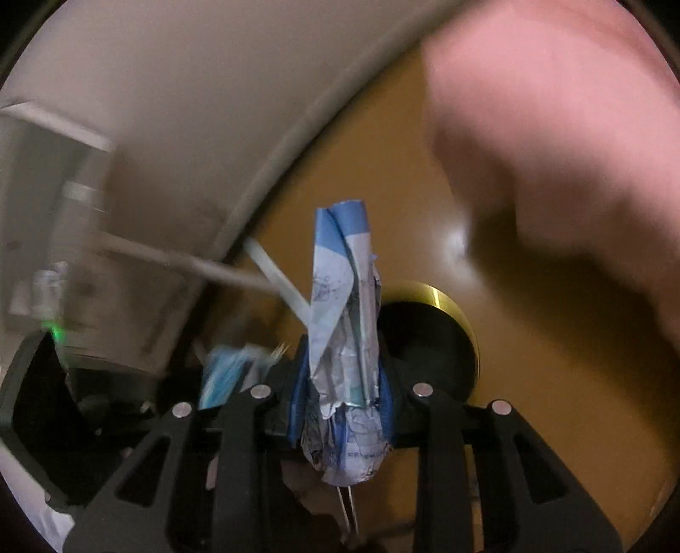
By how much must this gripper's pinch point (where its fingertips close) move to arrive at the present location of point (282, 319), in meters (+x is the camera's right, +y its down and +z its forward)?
(-0.165, 0.082, 0.612)

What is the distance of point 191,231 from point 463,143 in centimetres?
81.1

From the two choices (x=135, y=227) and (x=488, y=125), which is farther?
(x=135, y=227)

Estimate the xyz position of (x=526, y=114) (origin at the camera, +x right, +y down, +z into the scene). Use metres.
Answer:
(0.192, -0.168, 0.175)

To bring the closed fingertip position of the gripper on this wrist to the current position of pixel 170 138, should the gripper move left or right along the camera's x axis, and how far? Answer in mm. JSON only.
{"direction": "left", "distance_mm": 463}

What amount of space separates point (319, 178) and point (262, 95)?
1.123ft

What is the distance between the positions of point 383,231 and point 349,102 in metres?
0.576

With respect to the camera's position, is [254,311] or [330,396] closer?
[330,396]

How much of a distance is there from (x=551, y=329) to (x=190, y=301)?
3.568ft

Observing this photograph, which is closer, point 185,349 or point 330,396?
point 330,396

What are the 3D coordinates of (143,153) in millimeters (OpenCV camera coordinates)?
(-530, -337, 495)

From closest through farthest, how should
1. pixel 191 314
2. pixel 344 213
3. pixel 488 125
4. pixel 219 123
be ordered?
pixel 344 213 < pixel 488 125 < pixel 219 123 < pixel 191 314

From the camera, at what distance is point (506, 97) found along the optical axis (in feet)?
0.606

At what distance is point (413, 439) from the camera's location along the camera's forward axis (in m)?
0.066

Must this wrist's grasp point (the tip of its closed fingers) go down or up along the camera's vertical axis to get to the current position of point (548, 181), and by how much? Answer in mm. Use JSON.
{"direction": "up", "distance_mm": 137}

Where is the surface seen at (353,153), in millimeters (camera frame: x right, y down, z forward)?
(48, -404, 775)

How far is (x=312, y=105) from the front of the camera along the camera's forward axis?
0.749m

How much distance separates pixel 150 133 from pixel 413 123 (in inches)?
30.76

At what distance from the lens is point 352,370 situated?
9.8 centimetres

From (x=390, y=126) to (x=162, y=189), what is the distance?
736 mm

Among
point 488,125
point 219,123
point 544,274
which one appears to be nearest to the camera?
point 488,125

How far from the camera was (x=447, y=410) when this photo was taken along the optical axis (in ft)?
0.221

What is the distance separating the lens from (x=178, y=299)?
82.5 cm

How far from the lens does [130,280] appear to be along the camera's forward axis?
641 millimetres

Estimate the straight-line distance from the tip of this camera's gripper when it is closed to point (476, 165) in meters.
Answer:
0.294

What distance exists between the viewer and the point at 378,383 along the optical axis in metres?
0.097

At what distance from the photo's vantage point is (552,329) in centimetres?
37.1
